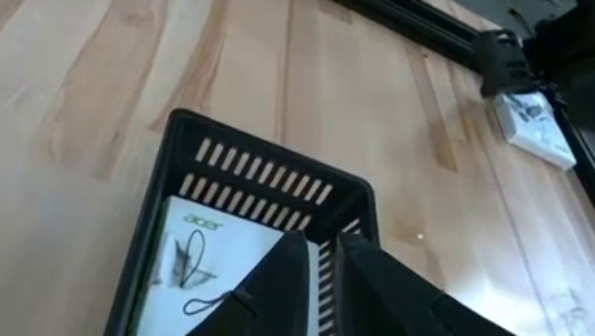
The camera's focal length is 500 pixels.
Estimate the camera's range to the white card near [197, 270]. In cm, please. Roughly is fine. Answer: Maybe 23 cm.
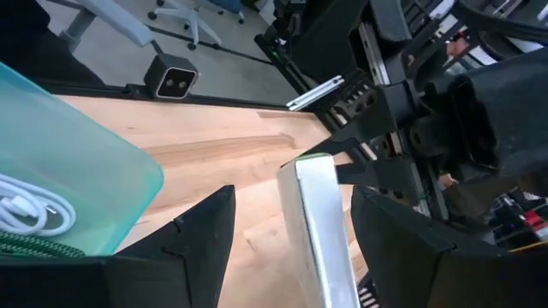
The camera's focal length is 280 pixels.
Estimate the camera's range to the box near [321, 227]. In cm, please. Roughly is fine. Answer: Maybe 11 cm.
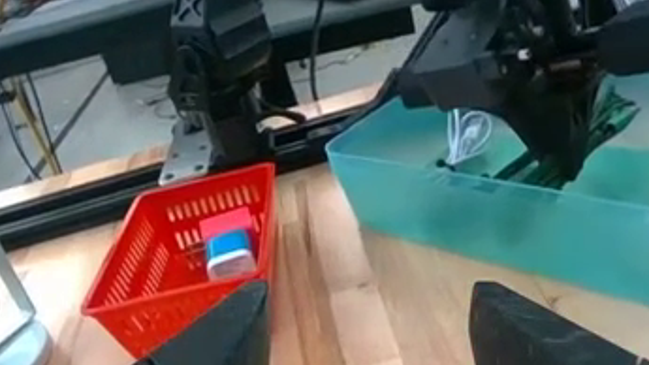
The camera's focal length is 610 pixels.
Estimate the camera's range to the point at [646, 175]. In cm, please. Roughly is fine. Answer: Maybe 42 cm.
